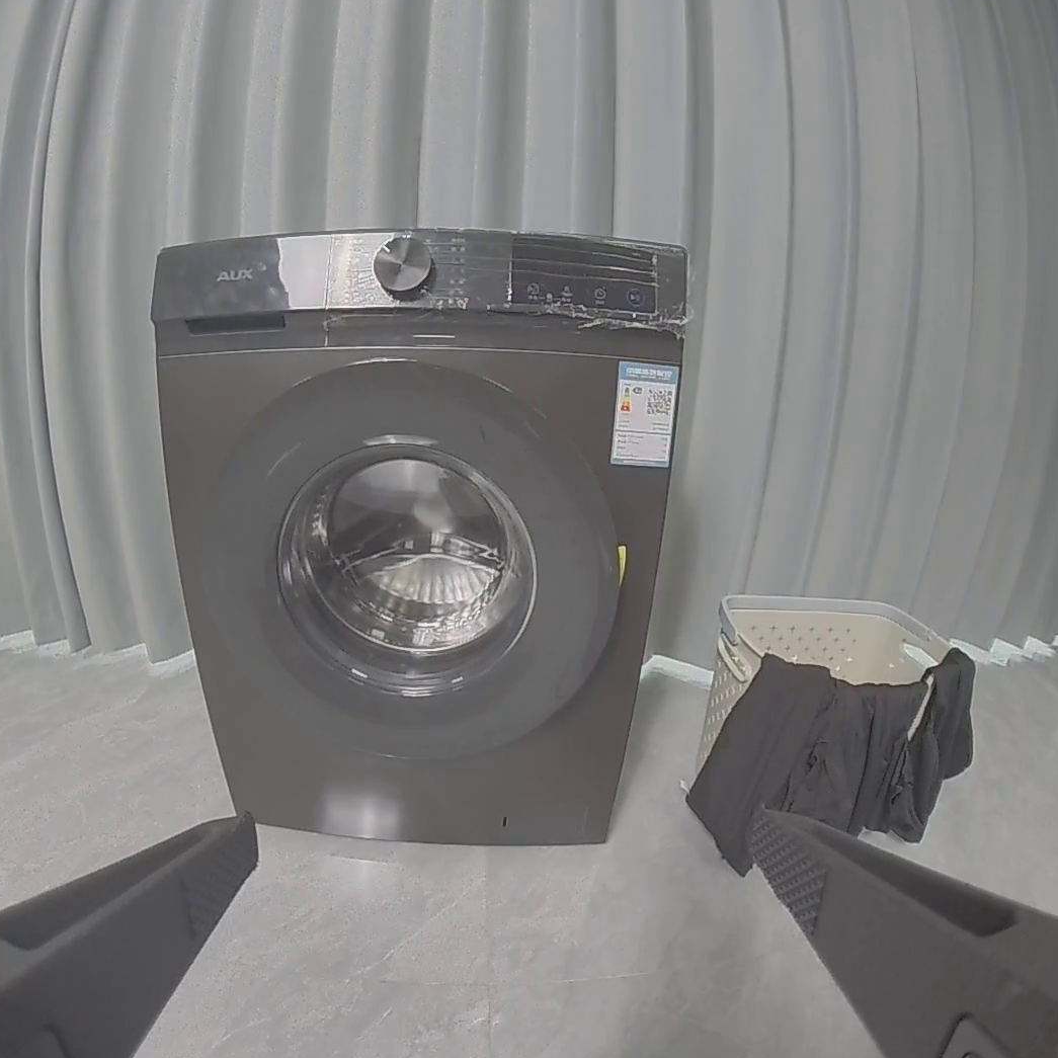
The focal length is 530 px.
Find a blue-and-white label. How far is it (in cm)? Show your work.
Location: (646, 388)
Opposite edges: (639, 464), (649, 364)
Apparent span = √((649 − 639)² + (464 − 364)²) = 100 px
True span ≈ 11.0 cm
Distance = focal length × true span / apparent span = 530 × 11.0 / 100 = 58.3 cm
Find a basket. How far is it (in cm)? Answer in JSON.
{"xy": [862, 641], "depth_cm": 87.7}
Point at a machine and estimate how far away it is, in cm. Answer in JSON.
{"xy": [416, 436], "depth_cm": 53.0}
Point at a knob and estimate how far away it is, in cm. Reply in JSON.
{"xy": [403, 263], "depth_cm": 48.3}
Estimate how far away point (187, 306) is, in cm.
49.6
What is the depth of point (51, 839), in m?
0.654
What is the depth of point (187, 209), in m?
0.872
